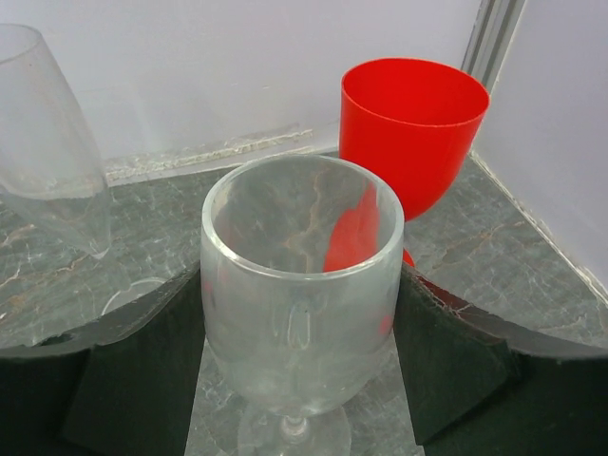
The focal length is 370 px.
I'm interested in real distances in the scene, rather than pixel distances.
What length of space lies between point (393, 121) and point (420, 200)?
64 millimetres

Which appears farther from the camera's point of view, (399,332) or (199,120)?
(199,120)

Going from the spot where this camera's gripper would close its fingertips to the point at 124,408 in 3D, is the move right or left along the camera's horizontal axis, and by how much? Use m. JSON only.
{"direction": "left", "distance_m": 0.035}

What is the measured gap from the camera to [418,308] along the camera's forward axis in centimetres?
10.9

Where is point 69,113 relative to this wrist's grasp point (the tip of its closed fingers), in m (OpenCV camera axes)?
(-0.106, -0.070, 0.020)

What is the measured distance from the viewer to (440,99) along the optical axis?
23.6 centimetres

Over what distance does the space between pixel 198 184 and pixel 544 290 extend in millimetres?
350

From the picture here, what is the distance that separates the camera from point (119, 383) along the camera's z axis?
74mm

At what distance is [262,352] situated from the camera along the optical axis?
0.108 metres

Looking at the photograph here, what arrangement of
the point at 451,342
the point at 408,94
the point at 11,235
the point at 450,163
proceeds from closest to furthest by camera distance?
1. the point at 451,342
2. the point at 450,163
3. the point at 408,94
4. the point at 11,235

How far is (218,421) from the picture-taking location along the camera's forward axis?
244 mm

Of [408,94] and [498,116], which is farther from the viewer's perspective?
[498,116]

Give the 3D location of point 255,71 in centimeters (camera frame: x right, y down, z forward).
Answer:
(-5.0, -16.2, 38.1)

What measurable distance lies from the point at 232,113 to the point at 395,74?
0.217 meters

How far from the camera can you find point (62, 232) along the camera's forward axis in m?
0.205

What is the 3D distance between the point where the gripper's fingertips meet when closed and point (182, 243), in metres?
0.230

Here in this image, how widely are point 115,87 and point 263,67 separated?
14.5cm

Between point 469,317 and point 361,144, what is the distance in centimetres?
13.9

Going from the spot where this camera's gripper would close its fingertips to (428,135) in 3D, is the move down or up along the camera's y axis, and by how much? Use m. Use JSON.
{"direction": "up", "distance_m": 0.064}

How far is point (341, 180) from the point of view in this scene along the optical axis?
12.8cm

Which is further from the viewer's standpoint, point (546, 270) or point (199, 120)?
point (199, 120)

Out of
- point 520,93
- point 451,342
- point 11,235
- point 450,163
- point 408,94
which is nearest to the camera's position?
point 451,342

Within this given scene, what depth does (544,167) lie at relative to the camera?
39.9 cm

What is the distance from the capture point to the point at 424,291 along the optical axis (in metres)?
0.108

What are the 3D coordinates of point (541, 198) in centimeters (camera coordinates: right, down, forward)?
(26.6, -3.5, 41.1)

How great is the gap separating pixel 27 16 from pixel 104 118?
0.315ft

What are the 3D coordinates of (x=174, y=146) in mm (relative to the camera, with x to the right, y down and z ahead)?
(-143, -91, 409)
